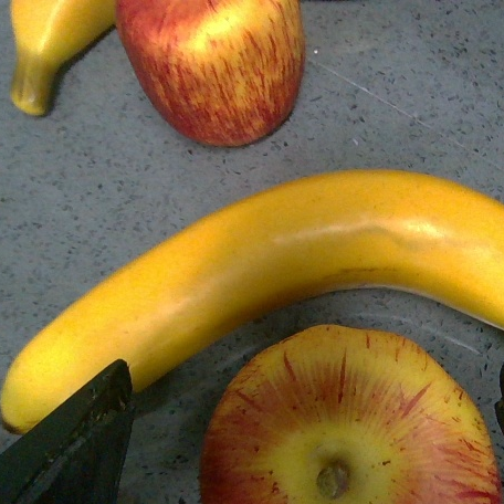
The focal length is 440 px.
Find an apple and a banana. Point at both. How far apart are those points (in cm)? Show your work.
Apple: at (217, 63), depth ≈ 14.5 cm
Banana: at (423, 234), depth ≈ 13.2 cm
Offset across the image ≈ 8.6 cm
Depth offset = 14.5 − 13.2 = 1.3 cm
Distance = √(offset across the image² + depth offset²) = √(8.6² + 1.3²) = 8.7 cm
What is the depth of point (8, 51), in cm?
23.2
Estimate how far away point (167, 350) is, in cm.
13.8
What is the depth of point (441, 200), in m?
0.13
